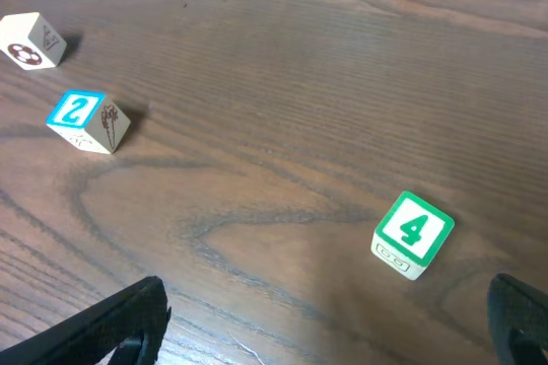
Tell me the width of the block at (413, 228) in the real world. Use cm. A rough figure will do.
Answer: roughly 3 centimeters
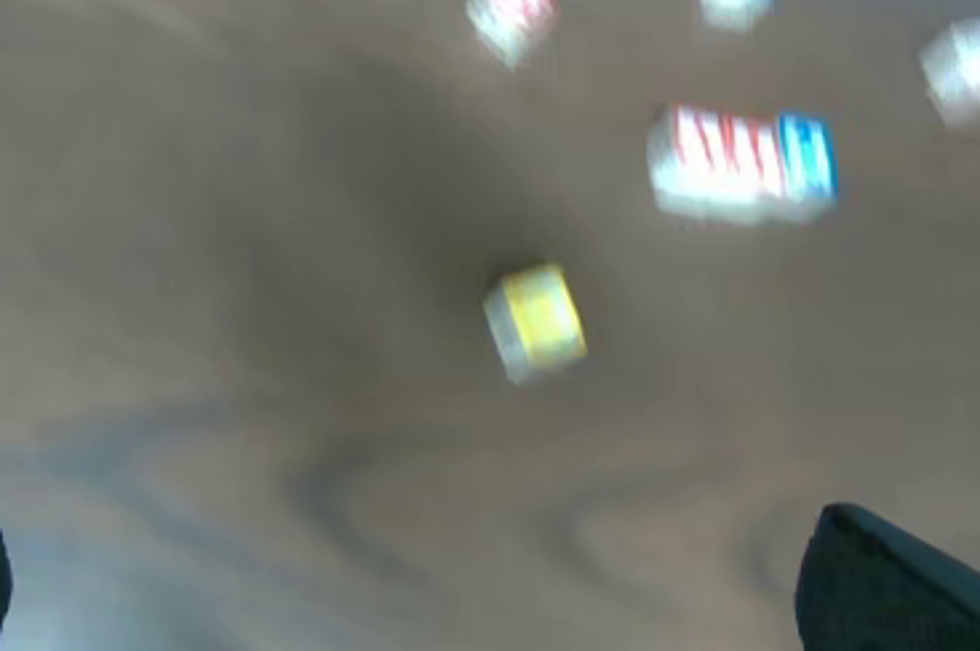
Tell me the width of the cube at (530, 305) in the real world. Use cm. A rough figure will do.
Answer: roughly 4 centimeters
